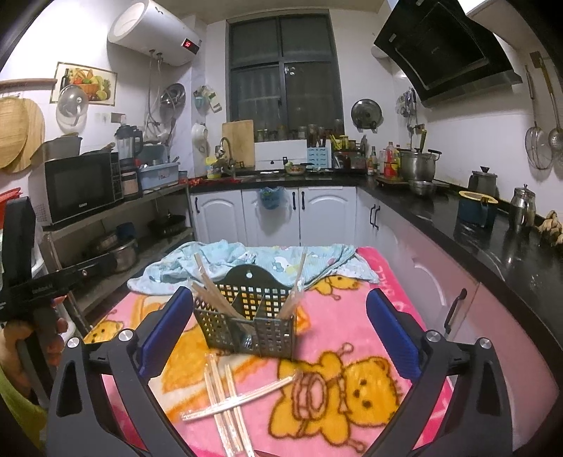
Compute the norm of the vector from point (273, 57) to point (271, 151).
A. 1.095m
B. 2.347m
A
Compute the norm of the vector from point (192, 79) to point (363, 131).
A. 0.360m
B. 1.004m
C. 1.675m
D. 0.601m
C
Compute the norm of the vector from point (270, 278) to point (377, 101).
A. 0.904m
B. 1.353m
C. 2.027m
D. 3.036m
C
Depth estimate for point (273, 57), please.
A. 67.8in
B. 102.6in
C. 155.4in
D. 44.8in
A
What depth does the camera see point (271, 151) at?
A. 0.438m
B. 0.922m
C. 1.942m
C
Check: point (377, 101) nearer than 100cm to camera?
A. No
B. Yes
A
